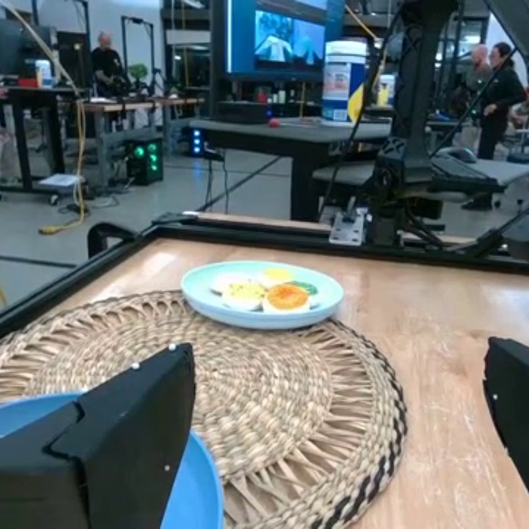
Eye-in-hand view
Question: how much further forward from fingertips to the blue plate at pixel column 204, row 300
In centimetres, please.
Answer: About 37.7 centimeters.

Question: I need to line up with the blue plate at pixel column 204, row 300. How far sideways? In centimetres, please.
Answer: Left 10.6 centimeters.

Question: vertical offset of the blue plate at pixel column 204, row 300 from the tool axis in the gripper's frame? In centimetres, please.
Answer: Down 15.3 centimeters.

